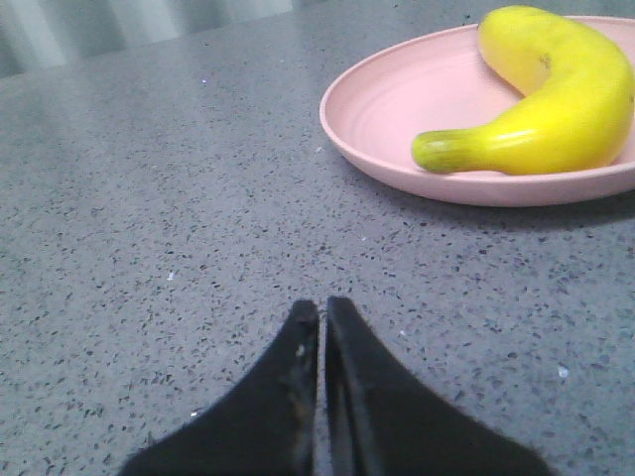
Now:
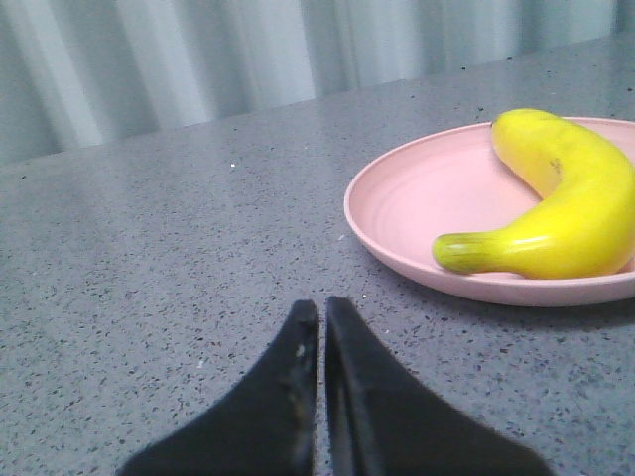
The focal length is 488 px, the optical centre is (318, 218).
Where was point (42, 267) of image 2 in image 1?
[3, 188]
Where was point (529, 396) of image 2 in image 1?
[508, 293]
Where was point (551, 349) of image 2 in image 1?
[532, 249]
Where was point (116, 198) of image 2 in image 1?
[80, 118]
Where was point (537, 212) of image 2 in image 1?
[523, 107]
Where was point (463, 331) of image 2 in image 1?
[442, 235]
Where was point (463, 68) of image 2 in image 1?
out of view
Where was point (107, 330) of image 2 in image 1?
[73, 247]
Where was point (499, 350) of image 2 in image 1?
[478, 252]
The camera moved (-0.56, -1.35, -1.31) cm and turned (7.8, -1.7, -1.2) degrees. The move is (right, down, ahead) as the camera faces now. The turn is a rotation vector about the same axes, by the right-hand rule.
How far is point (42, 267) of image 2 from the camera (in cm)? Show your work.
In image 1: (3, 188)
Lens distortion: small
With the camera's turn undone = (3, 188) rotated by (-7.8, 1.7, 1.2) degrees = (23, 248)
Parallax in x = 23 − 42 = -19 px
Pixels from centre = 23 − 318 = -295 px
Depth = (focal length × move right − pixels from centre × move ahead) / parallax = (488 × (-0.56) − (-295) × (-1.31)) / (-19) = (-273.28 − 386.45) / (-19) = -659.73 / (-19) = 34.7 cm
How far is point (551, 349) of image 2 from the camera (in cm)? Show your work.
In image 1: (532, 249)
Lens distortion: small
With the camera's turn undone = (532, 249) rotated by (-7.8, 1.7, 1.2) degrees = (552, 322)
Parallax in y = 322 − 349 = -27 px
Pixels from centre = 322 − 218 = 104 px
Depth = (focal length × move down − pixels from centre × move ahead) / parallax = (488 × (-1.35) − 104 × (-1.31)) / (-27) = (-658.8 − (-136.24)) / (-27) = -522.56 / (-27) = 19.4 cm
